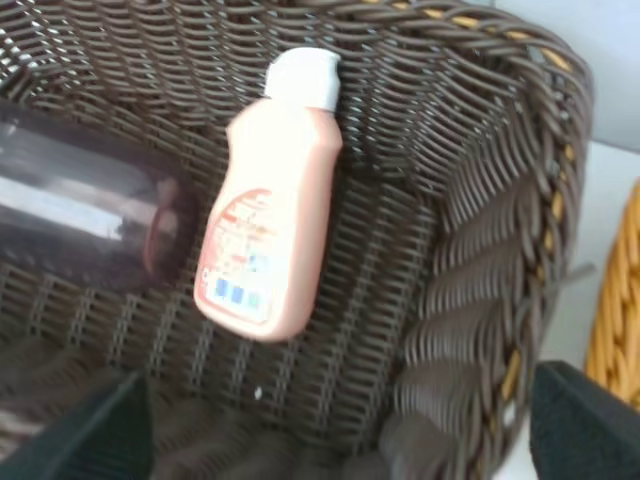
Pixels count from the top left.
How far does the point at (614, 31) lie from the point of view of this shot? 29.4 cm
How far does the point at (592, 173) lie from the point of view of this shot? 31.2 cm
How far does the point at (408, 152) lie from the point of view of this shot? 31.8 cm
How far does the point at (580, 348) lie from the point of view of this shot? 29.2 cm
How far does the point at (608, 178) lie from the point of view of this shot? 31.0 cm
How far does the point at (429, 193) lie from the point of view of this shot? 32.7 cm
